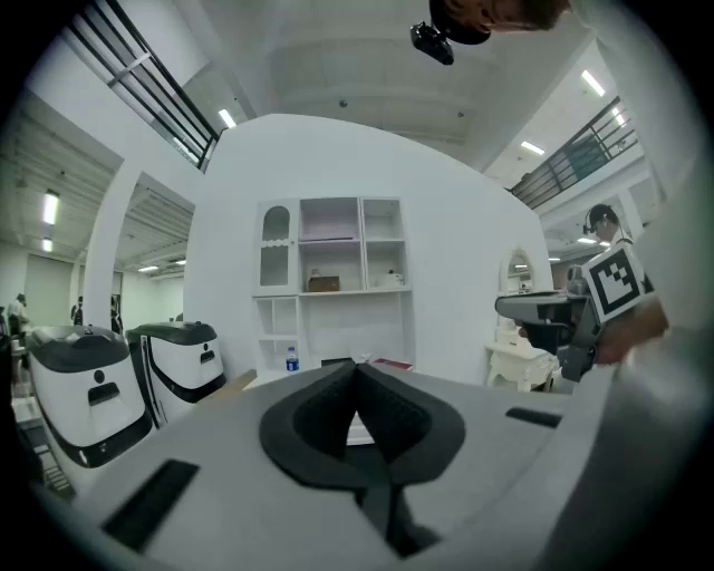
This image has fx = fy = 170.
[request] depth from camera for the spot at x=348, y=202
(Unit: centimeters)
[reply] 111.8 cm
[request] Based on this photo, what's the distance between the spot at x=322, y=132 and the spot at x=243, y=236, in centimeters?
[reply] 146.7 cm
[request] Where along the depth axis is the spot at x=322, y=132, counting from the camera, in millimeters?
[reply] 1524 mm
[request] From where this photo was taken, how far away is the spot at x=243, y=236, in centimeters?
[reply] 135.2 cm
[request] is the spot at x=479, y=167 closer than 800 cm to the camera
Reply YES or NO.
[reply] YES
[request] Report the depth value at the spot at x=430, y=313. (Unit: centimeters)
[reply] 122.0 cm
